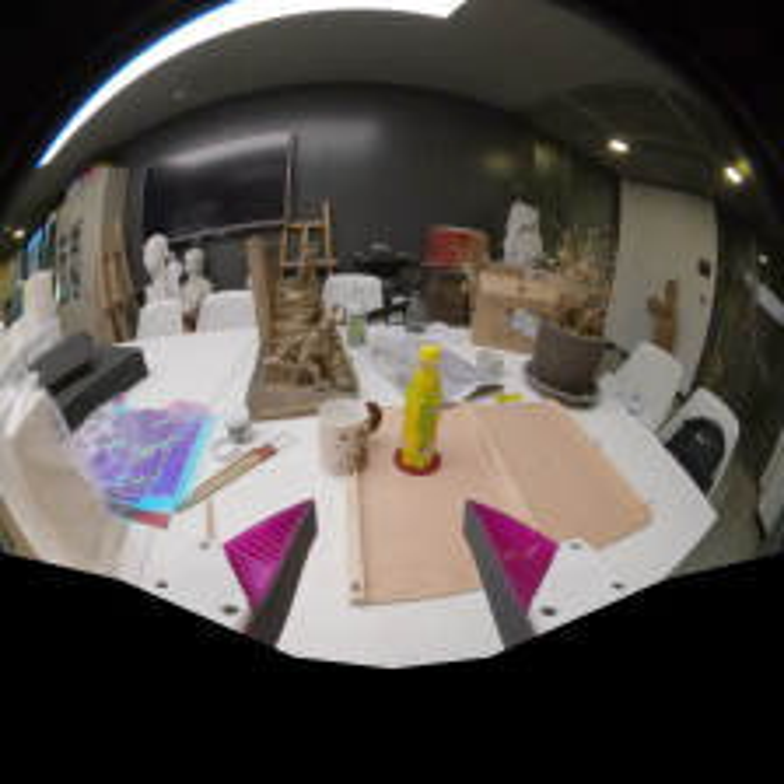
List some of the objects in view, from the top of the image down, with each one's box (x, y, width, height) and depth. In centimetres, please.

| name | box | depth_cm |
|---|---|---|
| black television | [144, 133, 150, 109] | 183.1 |
| cardboard box | [427, 228, 63, 38] | 211.0 |
| white plaster bust | [144, 234, 38, 67] | 189.3 |
| brown sculpture | [248, 238, 109, 182] | 68.8 |
| white plaster bust | [178, 248, 36, 64] | 203.0 |
| cardboard box | [472, 262, 88, 92] | 102.4 |
| white chair | [322, 273, 60, 39] | 187.6 |
| white chair | [196, 290, 60, 42] | 146.8 |
| white chair | [136, 298, 50, 42] | 147.8 |
| yellow bottle | [399, 346, 42, 123] | 46.8 |
| white mug | [318, 399, 64, 77] | 56.1 |
| wooden board | [357, 402, 294, 200] | 57.0 |

